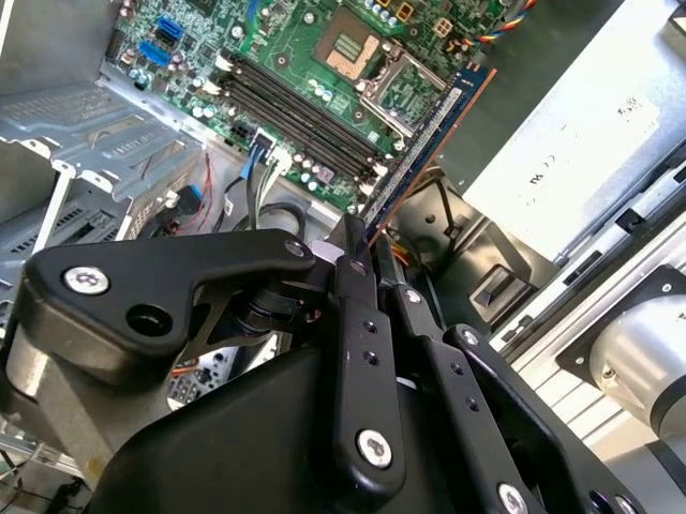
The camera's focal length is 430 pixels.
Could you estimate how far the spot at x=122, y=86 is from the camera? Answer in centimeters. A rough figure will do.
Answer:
35 centimeters.
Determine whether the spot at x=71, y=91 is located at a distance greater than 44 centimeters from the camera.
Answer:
No.
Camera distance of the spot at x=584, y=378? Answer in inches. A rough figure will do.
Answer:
20 inches.
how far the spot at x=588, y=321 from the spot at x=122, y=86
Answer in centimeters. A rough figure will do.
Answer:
53 centimeters.
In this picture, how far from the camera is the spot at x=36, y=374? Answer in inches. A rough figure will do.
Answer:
3 inches.
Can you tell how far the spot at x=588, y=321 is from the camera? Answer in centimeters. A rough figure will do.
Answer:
47 centimeters.
